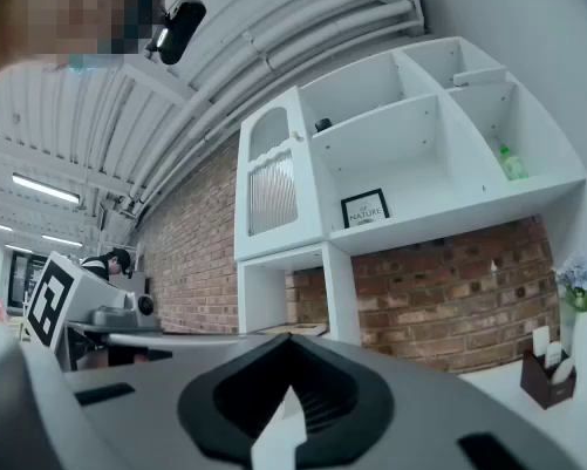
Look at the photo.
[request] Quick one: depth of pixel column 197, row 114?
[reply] 128.5 centimetres
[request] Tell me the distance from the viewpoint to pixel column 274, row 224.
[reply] 47.9 centimetres
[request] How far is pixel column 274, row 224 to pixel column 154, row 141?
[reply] 222.1 centimetres
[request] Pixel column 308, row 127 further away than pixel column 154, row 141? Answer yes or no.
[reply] no
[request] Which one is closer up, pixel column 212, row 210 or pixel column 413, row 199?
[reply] pixel column 413, row 199
